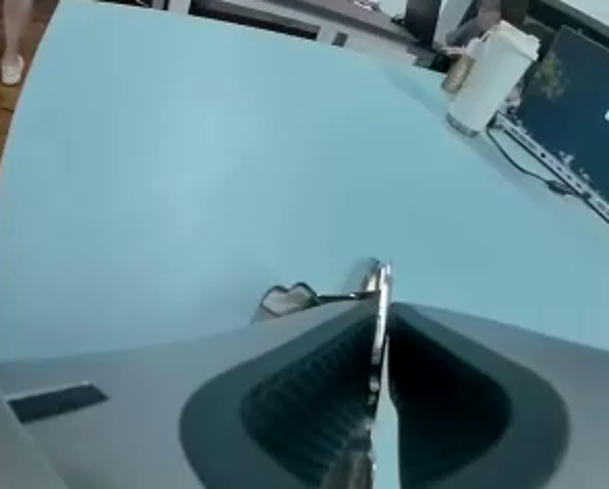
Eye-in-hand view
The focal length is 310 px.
point 204,152 depth (cm): 24.3
camera-to-point 431,282 distance (cm): 23.1
viewer distance to point 491,15 (cm): 83.9
point 487,7 depth (cm): 83.4
point 444,237 vs point 175,257 closest: point 175,257
point 257,144 observed depth (cm): 27.0
spatial distance point 487,7 to point 175,257 (cm): 137.0
